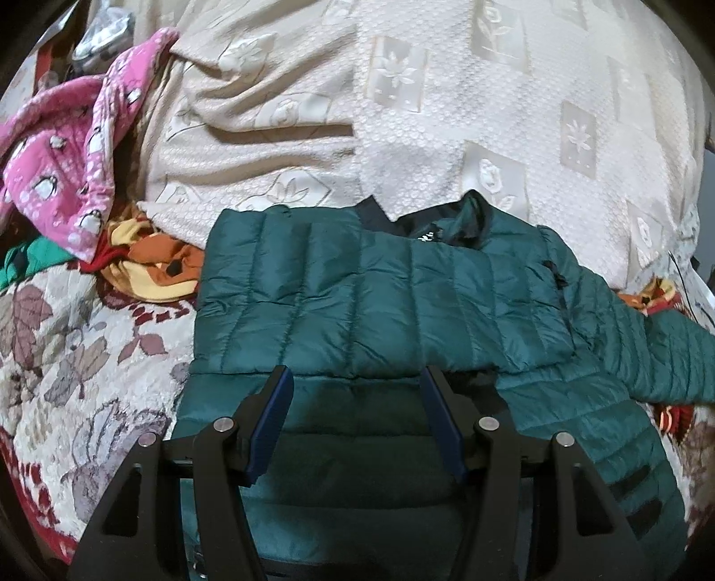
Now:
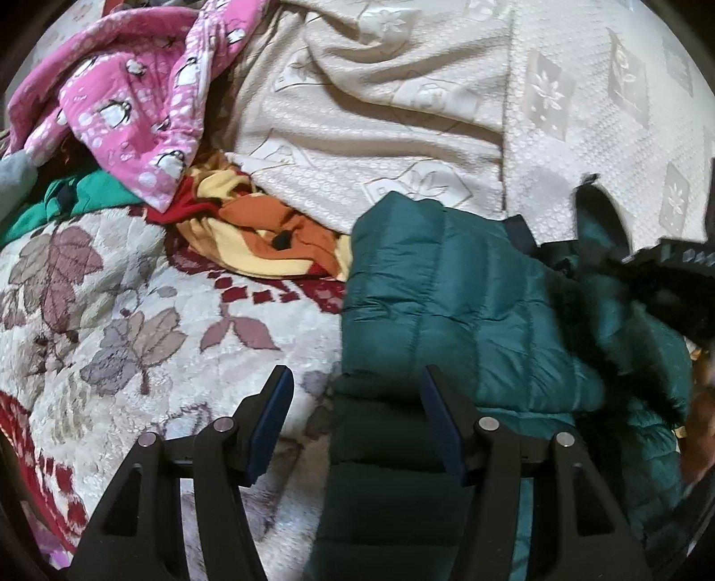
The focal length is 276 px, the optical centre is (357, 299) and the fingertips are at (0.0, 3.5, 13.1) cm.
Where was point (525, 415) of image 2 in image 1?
[360, 382]
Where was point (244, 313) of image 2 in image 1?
[149, 331]
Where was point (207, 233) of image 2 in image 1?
[122, 274]
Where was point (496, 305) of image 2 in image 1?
[318, 282]
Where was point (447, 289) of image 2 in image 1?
[265, 278]
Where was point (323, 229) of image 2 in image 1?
[202, 252]
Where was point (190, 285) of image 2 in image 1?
[116, 317]
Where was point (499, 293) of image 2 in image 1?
[321, 271]
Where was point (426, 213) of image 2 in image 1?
[247, 219]
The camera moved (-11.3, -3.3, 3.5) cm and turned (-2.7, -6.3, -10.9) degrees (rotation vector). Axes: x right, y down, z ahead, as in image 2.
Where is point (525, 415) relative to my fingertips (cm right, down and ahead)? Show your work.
Match in image 1: (360, 382)
Lens distortion: too large to triangulate
Depth by eye ≈ 15.7 cm
Right of the camera ≈ 11.9 cm
Down from the camera ≈ 8.2 cm
From the fingertips = (right, down, depth) - fingertips = (11.9, 8.2, 15.7) - (0.0, 3.5, 13.1) = (11.9, 4.7, 2.6) cm
Would the fingertips close on that exact spot? no
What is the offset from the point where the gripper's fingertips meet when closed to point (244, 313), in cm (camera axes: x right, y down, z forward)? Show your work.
Match in image 1: (149, 331)
Lens distortion: too large to triangulate
Depth by eye ≈ 25.1 cm
Right of the camera ≈ -11.0 cm
Down from the camera ≈ 1.3 cm
From the fingertips = (right, down, depth) - fingertips = (-11.0, 1.3, 25.1) - (0.0, 3.5, 13.1) = (-11.0, -2.2, 12.0) cm
Would the fingertips close on that exact spot? no
